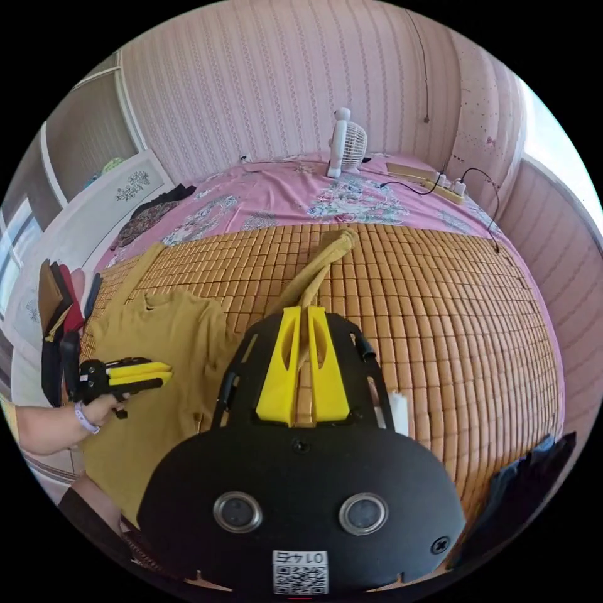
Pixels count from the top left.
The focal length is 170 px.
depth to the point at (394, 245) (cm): 39
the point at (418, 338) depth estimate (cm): 26
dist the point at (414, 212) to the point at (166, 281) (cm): 84
